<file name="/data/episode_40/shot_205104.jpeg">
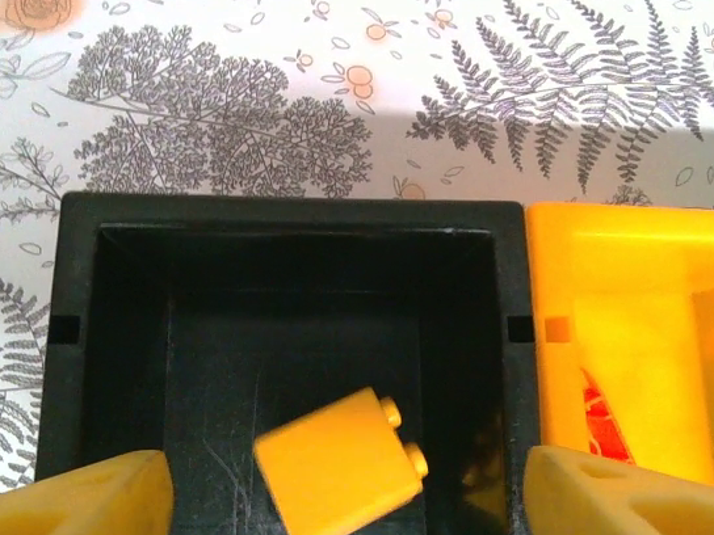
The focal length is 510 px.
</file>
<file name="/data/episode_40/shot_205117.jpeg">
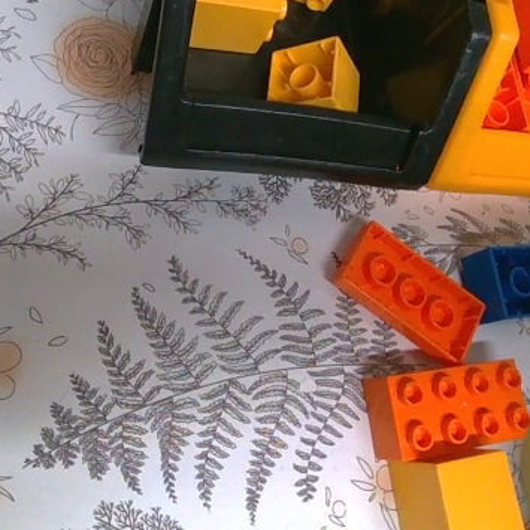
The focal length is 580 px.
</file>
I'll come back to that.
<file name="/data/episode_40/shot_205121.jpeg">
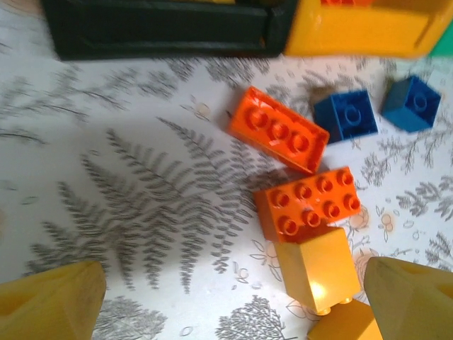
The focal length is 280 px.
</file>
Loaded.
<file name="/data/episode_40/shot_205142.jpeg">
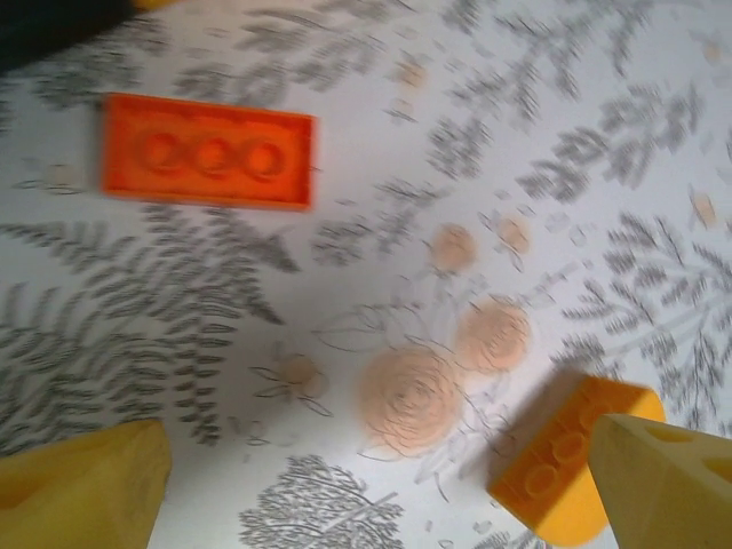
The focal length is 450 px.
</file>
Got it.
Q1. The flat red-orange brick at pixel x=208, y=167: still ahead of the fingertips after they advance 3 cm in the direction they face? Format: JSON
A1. {"answer": true}

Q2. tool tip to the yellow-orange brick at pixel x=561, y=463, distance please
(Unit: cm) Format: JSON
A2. {"answer_cm": 9.6}

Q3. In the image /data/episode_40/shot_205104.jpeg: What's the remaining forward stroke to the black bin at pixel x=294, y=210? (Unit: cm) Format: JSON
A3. {"answer_cm": 5.6}

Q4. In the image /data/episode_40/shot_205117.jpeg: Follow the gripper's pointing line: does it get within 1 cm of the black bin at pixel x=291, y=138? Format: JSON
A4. {"answer": false}

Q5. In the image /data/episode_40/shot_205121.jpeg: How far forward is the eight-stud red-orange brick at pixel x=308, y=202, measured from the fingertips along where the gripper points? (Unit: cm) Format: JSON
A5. {"answer_cm": 7.2}

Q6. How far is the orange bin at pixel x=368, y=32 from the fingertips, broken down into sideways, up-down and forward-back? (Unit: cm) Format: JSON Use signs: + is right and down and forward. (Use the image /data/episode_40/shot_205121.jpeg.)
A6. {"right_cm": 8.6, "down_cm": -7.5, "forward_cm": 12.4}

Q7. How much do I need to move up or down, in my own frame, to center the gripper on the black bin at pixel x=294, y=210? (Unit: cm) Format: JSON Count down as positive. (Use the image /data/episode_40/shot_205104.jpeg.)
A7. {"down_cm": -3.2}

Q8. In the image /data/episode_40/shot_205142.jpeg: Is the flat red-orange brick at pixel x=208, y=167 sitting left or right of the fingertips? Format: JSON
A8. {"answer": "left"}

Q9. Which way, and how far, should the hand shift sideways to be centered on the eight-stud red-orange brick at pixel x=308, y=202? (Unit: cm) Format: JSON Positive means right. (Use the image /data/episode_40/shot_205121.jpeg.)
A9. {"right_cm": 4.6}

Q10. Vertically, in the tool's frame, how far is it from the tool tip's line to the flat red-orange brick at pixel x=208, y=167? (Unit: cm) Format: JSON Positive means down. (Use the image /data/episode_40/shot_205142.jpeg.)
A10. {"down_cm": -4.1}

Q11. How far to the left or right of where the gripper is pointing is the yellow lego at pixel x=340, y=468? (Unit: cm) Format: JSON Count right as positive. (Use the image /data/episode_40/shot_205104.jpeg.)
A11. {"right_cm": -0.1}

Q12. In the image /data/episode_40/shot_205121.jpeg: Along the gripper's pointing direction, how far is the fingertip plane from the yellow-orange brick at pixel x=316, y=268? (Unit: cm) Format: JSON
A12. {"answer_cm": 4.3}

